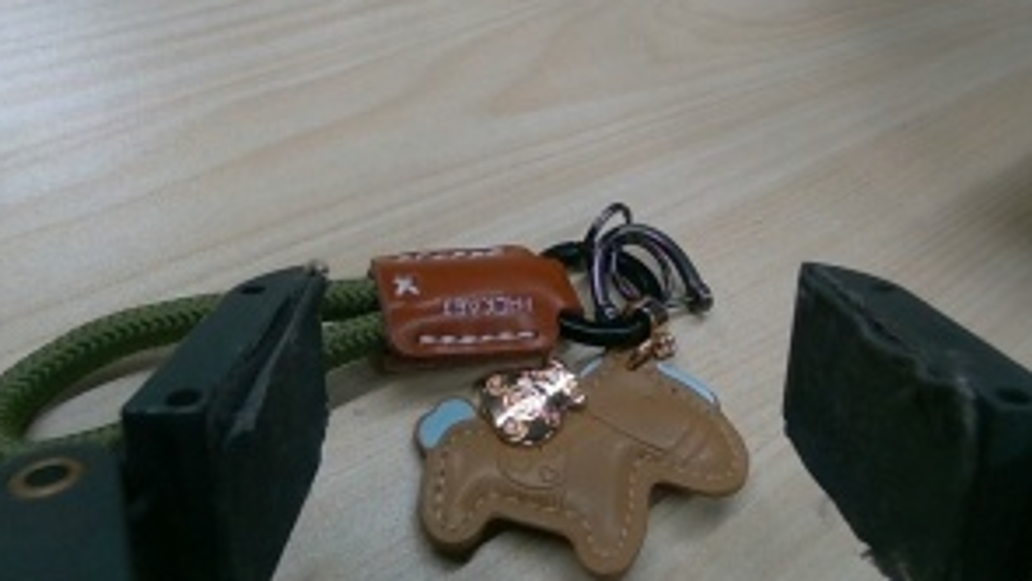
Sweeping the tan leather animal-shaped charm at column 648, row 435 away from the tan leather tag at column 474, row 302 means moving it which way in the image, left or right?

right

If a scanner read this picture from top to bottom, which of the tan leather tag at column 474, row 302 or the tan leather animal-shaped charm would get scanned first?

the tan leather tag

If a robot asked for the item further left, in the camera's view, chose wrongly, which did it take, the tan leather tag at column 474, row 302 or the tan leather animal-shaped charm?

the tan leather animal-shaped charm

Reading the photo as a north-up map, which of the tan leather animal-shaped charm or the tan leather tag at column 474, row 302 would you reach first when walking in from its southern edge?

the tan leather animal-shaped charm

